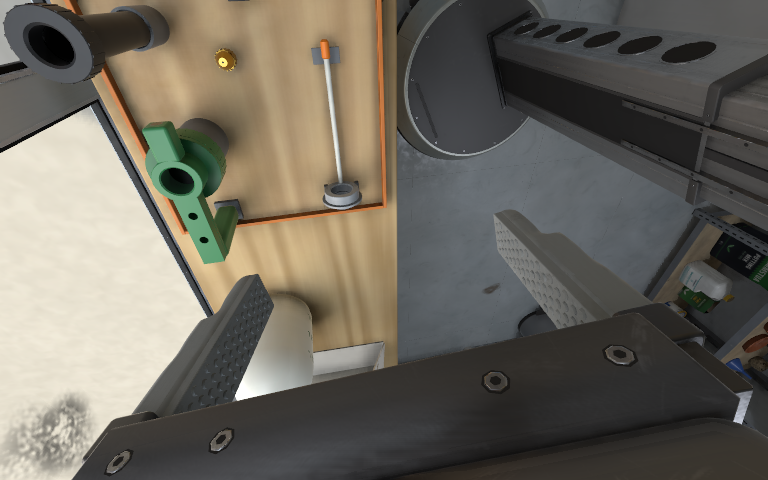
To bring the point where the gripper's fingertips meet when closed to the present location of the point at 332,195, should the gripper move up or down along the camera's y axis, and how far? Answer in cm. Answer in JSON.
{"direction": "up", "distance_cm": 6.8}

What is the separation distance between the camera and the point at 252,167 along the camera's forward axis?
1.363ft

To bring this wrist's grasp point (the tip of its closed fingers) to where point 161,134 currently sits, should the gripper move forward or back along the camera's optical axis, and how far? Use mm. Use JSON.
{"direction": "forward", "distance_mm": 122}

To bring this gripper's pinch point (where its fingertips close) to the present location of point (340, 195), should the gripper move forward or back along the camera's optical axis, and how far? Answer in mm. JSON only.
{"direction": "forward", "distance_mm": 263}

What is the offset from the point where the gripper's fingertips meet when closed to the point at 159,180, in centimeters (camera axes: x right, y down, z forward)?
(-20.3, -6.5, 14.4)

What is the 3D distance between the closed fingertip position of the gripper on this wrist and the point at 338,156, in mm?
297

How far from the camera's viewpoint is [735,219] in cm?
193.9

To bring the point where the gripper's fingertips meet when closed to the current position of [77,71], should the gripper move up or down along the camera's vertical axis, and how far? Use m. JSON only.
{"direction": "up", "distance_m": 0.113}

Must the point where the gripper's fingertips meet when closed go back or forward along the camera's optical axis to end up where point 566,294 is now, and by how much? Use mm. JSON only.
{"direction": "back", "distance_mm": 62}

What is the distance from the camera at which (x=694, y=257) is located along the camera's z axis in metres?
2.092

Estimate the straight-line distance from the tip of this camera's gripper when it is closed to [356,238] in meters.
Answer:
0.374

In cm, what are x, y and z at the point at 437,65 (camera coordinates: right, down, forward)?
(15.6, -50.9, 94.3)

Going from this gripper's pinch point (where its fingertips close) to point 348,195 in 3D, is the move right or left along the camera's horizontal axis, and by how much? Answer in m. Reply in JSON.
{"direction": "left", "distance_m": 0.043}

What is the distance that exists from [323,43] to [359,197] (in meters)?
0.179

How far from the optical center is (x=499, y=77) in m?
0.989

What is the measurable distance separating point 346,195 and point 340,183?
3.5 centimetres

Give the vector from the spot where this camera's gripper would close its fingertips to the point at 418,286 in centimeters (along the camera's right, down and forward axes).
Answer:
(20.2, 25.8, 171.6)

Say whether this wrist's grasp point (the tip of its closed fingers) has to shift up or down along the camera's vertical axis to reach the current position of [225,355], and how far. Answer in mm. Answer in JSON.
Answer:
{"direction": "down", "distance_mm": 30}

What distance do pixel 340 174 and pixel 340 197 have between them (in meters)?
0.041

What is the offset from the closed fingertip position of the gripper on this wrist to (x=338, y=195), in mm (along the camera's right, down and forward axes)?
(-56, -68, 263)
